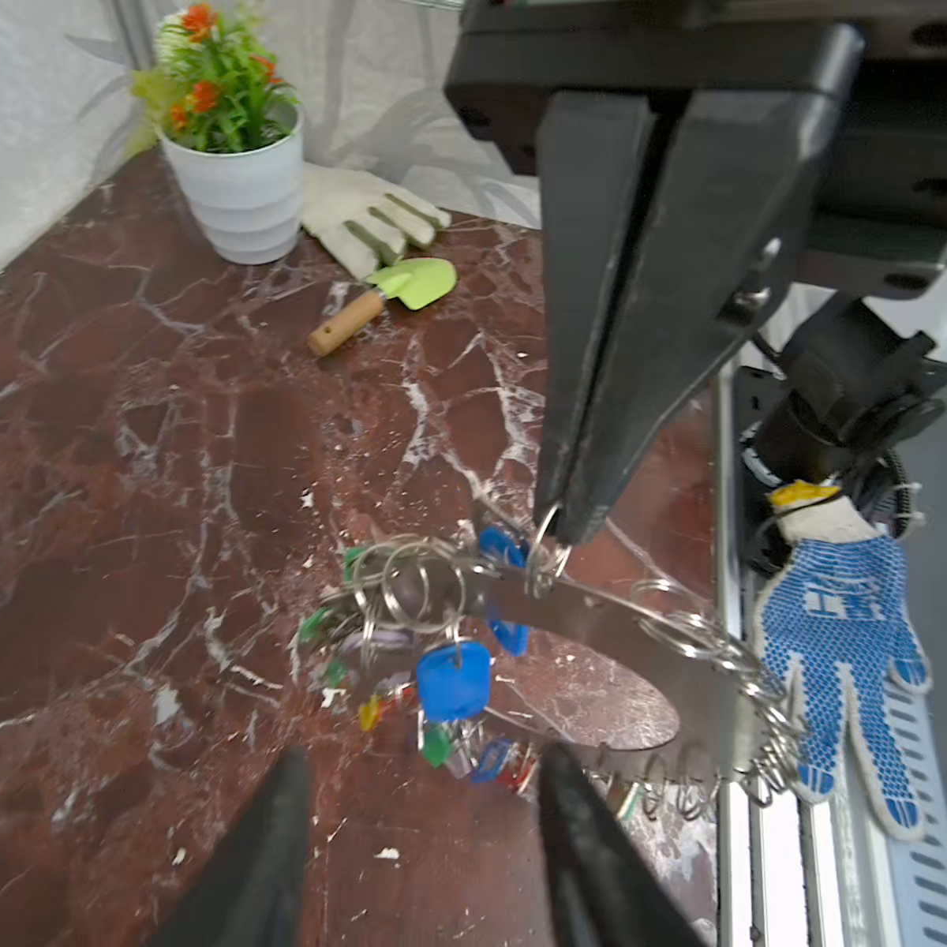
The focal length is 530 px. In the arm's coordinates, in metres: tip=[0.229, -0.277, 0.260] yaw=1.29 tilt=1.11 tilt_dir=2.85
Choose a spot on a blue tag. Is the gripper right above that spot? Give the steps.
Blue tag: pixel (453, 668)
Spot straight below the gripper: (413, 858)
Offset right in the picture ≈ 0.010 m
Offset up in the picture ≈ 0.031 m
Picture right, in the arm's axes = (cos(yaw), sin(yaw)) = (cos(1.29), sin(1.29)) = (0.277, 0.961)
Picture up, in the arm's axes = (-sin(yaw), cos(yaw)) = (-0.961, 0.277)
Move = offset right × picture right + offset up × picture up = 0.010 × (0.277, 0.961) + 0.031 × (-0.961, 0.277) = (-0.027, 0.018) m
Target = tip + move = (0.229, -0.277) + (-0.027, 0.018) = (0.202, -0.259) m
Distance to move = √((-0.027)² + 0.018²) = 0.032 m
Lined up (within 0.02 m)? 0.032 ≥ 0.02, so no
